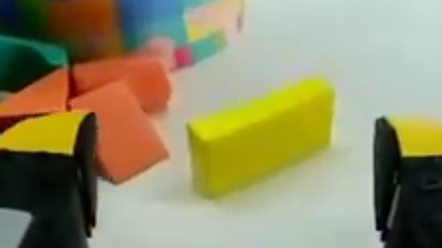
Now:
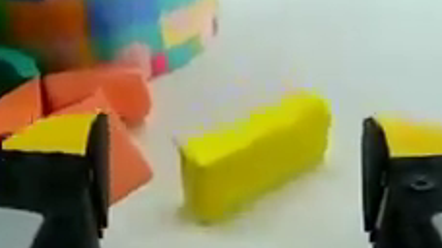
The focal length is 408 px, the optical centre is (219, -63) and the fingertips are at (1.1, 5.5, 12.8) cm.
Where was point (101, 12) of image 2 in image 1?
[128, 8]
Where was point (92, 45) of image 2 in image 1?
[122, 38]
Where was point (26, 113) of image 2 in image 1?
[53, 97]
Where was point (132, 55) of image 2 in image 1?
[156, 46]
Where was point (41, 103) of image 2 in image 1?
[68, 89]
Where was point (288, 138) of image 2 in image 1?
[294, 122]
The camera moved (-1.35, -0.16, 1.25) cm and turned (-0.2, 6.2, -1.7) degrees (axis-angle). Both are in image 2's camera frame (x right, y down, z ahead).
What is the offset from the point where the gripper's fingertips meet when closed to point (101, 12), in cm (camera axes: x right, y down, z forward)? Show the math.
Same point in image 1: (128, 8)
Lens distortion: too large to triangulate
Depth ≈ 19.2 cm
Right of the camera ≈ -5.8 cm
Down from the camera ≈ 3.7 cm
From the fingertips = (right, down, depth) − fingertips = (-5.8, 3.7, 19.2) − (1.1, 5.5, 12.8) = (-6.9, -1.8, 6.4) cm
Between the fingers? no
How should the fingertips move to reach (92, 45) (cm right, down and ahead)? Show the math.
Same point in image 1: (122, 38)
Lens distortion: too large to triangulate
Depth ≈ 19.2 cm
Right of the camera ≈ -6.4 cm
Down from the camera ≈ 5.4 cm
From the fingertips = (right, down, depth) − fingertips = (-6.4, 5.4, 19.2) − (1.1, 5.5, 12.8) = (-7.5, -0.1, 6.4) cm
Between the fingers? no
